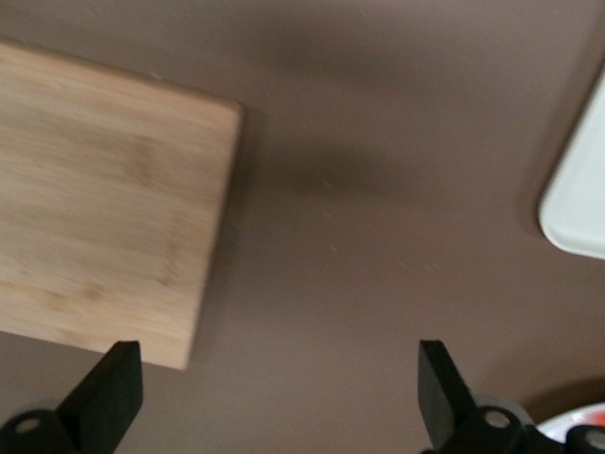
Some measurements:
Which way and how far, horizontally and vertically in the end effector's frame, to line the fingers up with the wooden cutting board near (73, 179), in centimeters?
15.3 cm to the left, 4.4 cm up.
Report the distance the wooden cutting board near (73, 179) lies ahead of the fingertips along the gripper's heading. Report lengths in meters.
0.160 m.
